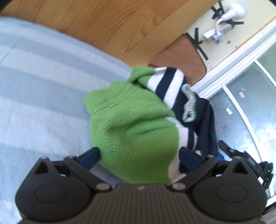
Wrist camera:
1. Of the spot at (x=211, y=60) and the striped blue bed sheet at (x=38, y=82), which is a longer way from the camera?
spot at (x=211, y=60)
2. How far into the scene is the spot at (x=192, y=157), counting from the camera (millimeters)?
109
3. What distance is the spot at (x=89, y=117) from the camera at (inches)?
7.5
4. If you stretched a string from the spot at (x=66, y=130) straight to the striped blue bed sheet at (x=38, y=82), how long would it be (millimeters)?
95
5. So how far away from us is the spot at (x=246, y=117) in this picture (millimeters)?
485
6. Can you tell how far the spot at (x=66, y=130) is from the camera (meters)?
0.151
